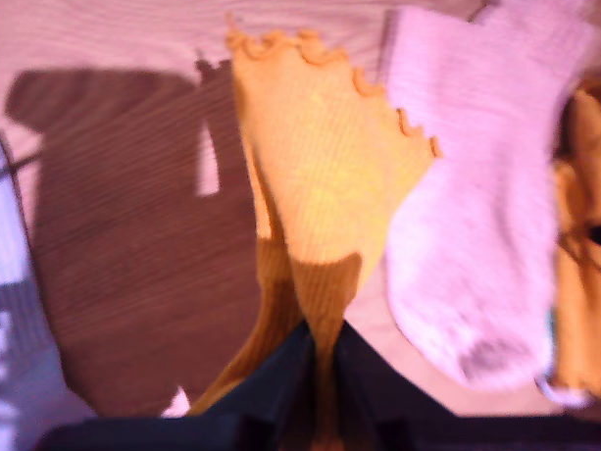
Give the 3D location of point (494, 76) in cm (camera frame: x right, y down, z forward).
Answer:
(11.9, -9.1, 27.3)

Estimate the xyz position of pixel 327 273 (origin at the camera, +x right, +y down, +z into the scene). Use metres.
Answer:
(0.007, 0.012, 0.113)

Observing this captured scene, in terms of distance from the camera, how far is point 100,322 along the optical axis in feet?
0.696

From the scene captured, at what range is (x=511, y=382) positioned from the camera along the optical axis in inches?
9.68

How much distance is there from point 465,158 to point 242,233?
0.141 metres

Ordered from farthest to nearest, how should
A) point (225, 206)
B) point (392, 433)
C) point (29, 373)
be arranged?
point (225, 206) > point (29, 373) > point (392, 433)

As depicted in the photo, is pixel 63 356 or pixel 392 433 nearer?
pixel 392 433

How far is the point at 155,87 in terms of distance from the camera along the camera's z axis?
231 millimetres

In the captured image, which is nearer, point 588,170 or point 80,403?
point 80,403

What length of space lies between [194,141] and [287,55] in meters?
0.108

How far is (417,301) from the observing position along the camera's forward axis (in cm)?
25.8

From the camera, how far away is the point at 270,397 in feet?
0.279

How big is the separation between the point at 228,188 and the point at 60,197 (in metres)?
0.079

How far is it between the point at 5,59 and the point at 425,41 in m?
0.225

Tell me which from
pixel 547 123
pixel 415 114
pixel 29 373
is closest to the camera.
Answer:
pixel 29 373

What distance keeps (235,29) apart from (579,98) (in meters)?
0.242

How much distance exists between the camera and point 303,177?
0.124 metres

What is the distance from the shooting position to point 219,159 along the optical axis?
0.239 m

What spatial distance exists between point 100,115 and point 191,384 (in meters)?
0.141

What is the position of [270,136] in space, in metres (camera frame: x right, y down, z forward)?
(-0.009, -0.026, 0.130)

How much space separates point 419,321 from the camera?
259 millimetres

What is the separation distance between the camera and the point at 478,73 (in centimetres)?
27.2
